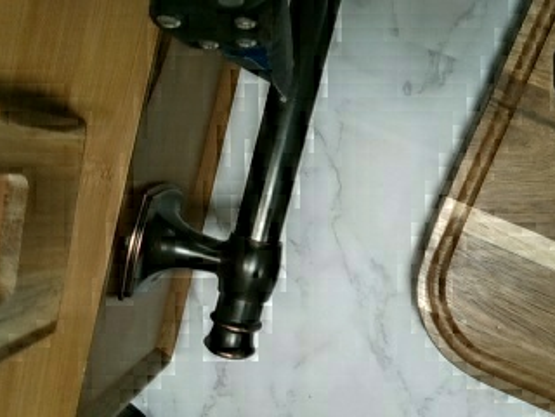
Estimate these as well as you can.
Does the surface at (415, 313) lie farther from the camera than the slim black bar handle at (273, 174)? yes
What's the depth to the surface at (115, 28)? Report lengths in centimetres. 19.4 cm
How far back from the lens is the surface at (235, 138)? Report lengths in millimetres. 318 mm
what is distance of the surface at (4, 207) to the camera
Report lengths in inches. 6.7 in
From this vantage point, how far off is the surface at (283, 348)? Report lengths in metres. 0.326 m
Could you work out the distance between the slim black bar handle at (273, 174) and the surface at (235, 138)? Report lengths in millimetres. 90 mm
